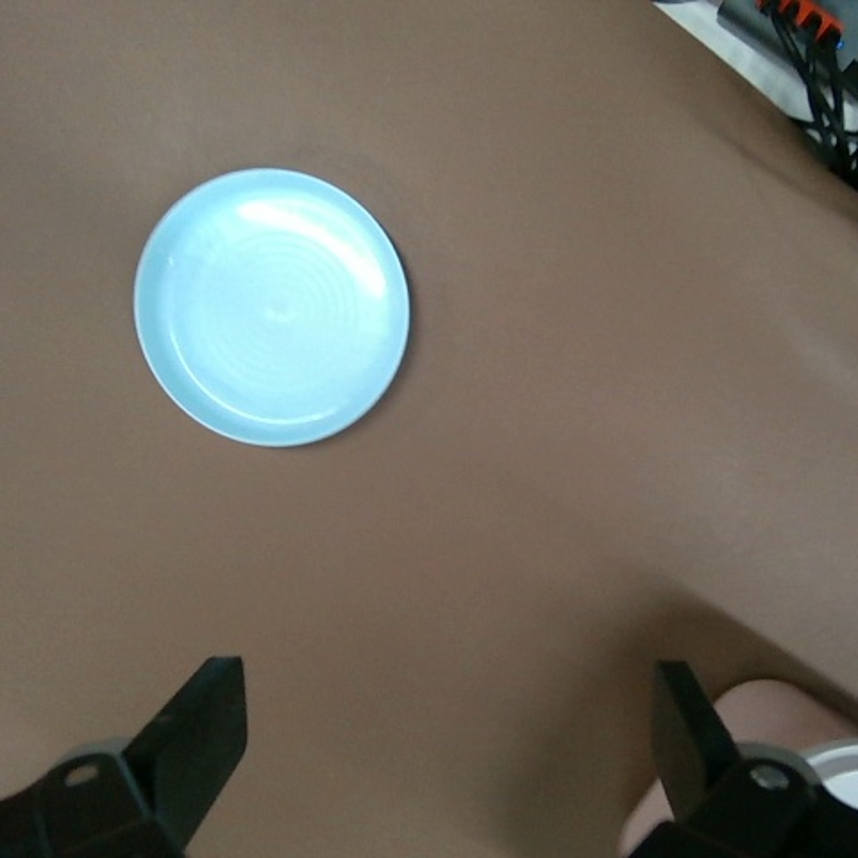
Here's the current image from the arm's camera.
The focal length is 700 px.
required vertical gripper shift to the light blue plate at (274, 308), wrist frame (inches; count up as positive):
4.8
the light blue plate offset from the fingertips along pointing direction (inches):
12.9
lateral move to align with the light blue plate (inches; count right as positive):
-5.6
